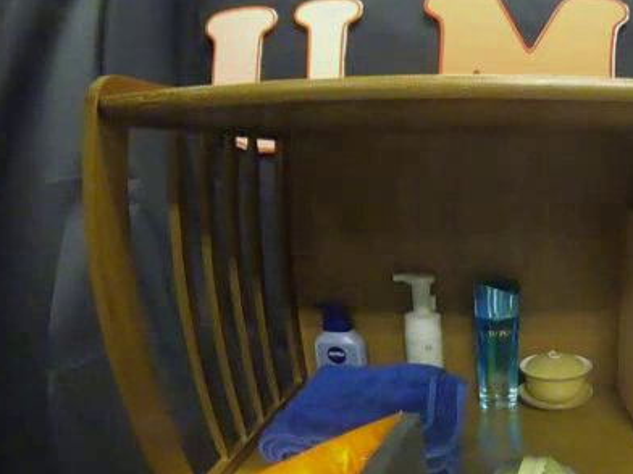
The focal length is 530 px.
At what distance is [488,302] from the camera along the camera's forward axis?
0.58 metres

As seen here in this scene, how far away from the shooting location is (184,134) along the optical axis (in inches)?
18.96

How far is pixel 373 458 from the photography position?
12.4 cm

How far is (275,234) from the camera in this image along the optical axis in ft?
2.22

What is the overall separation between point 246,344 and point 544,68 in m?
0.67

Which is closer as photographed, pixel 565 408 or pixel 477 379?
pixel 565 408

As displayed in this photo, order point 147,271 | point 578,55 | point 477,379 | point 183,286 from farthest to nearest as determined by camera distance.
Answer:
point 147,271, point 578,55, point 477,379, point 183,286

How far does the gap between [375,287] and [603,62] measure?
1.872 ft

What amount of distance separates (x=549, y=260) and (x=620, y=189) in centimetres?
14.0

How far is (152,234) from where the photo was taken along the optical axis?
1079 millimetres

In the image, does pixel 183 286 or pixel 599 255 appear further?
pixel 599 255

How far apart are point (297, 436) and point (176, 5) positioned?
37.41 inches

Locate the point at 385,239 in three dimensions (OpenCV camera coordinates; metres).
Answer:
(0.088, 0.003, 0.676)

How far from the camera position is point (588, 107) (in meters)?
0.29

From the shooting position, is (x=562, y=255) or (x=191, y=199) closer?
(x=191, y=199)

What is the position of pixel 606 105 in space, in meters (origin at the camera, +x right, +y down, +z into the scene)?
(0.170, -0.093, 0.275)

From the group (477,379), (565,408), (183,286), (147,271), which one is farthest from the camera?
(147,271)

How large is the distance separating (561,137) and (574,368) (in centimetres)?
33.0

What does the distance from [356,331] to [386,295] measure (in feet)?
0.22

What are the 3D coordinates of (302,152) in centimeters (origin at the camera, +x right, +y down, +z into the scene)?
(-2.2, -12.5, 69.3)

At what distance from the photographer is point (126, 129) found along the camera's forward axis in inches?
15.40

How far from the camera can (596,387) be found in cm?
59.9

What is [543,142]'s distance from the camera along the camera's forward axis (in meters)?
0.60
